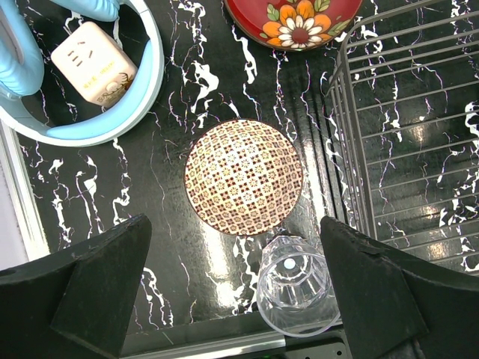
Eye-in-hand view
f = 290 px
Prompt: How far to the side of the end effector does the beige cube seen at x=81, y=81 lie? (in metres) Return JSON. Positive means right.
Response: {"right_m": -0.154}

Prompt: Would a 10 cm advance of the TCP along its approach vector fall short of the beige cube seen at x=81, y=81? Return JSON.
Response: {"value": true}

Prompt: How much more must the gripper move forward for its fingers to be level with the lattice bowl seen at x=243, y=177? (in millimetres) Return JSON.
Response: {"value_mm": 92}

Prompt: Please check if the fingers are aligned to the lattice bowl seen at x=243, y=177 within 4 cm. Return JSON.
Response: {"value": false}

